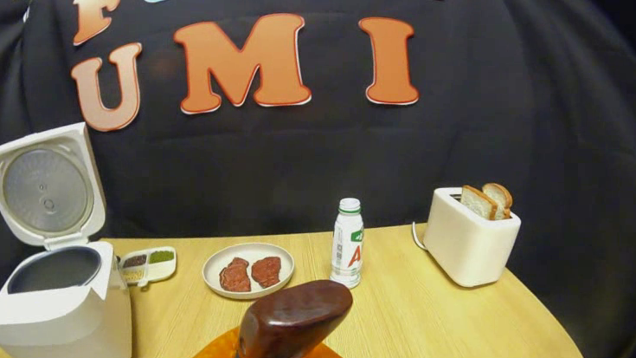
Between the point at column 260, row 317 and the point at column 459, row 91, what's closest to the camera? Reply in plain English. The point at column 260, row 317 is closest.
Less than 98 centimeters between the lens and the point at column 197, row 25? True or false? true
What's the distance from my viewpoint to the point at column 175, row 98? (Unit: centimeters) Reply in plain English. Roughly 69.6 centimeters from the viewpoint.
